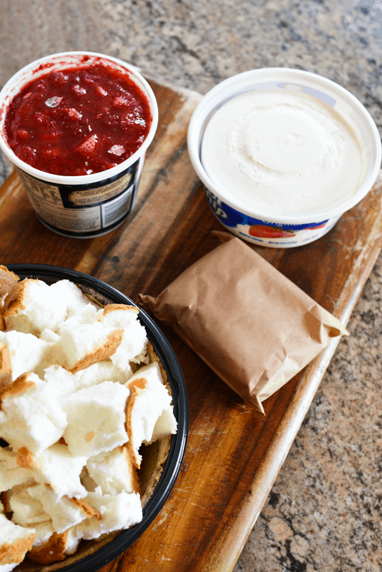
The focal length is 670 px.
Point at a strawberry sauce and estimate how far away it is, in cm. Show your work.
Position in the image: (77, 121)
Edge pixels: (6, 132), (149, 108)
Size in the image = √((149 − 6)² + (132 − 108)²) = 145 px
Actual size ≈ 8.6 cm
Distance = focal length × actual size ÷ size in the image = 670 × 8.6 ÷ 145 = 39.7 cm
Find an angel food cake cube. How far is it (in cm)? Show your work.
Position in the image: (146, 408)
Edge pixels: (136, 466), (154, 362)
Size in the image = √((154 − 136)² + (466 − 362)²) = 106 px
Actual size ≈ 5.6 cm
Distance = focal length × actual size ÷ size in the image = 670 × 5.6 ÷ 106 = 35.4 cm
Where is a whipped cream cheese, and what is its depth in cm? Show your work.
Position in the image: (282, 153)
Edge pixels: (203, 136), (362, 170)
Size in the image = √((362 − 203)² + (170 − 136)²) = 163 px
Actual size ≈ 10.7 cm
Distance = focal length × actual size ÷ size in the image = 670 × 10.7 ÷ 163 = 44.0 cm
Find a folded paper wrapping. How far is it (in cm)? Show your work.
Position in the image: (245, 320)
Edge pixels: (174, 280), (312, 358)
Size in the image = √((312 − 174)² + (358 − 280)²) = 159 px
Actual size ≈ 10.1 cm
Distance = focal length × actual size ÷ size in the image = 670 × 10.1 ÷ 159 = 42.6 cm
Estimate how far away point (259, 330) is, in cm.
42.0
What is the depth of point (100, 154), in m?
0.391
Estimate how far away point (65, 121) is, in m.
0.395
